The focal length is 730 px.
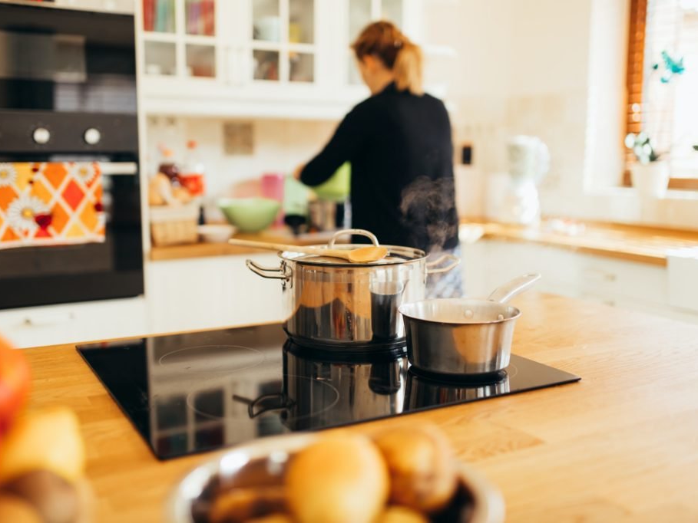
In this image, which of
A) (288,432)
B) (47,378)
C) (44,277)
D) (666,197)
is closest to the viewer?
(288,432)

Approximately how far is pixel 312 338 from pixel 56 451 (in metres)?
0.63

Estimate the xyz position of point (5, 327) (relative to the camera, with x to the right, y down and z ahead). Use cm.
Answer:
(-105, 20, 223)

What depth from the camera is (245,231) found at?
283 centimetres

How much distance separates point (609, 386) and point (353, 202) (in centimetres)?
147

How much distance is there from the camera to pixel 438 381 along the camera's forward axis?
970 millimetres

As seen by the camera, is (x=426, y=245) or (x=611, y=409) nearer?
(x=611, y=409)

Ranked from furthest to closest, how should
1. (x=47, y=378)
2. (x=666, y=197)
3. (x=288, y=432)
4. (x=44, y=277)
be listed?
(x=666, y=197) → (x=44, y=277) → (x=47, y=378) → (x=288, y=432)

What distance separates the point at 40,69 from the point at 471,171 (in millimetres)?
2116

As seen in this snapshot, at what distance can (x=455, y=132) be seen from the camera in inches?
144

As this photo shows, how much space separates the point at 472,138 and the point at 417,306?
9.10 ft

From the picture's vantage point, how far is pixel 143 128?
2393mm

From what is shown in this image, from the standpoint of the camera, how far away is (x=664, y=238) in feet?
9.04

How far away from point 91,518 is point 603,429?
55 centimetres

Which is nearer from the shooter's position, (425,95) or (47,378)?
(47,378)

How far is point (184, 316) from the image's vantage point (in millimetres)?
2555

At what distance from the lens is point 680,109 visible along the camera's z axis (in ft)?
9.89

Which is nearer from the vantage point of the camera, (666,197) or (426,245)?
(426,245)

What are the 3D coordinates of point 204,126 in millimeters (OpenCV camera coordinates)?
(-610, -569, 3093)

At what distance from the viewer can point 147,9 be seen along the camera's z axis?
2.60 metres

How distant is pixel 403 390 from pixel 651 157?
7.81 ft

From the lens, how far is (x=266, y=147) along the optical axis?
323 cm

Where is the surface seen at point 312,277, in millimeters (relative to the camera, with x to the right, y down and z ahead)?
(-53, 23, 1071)
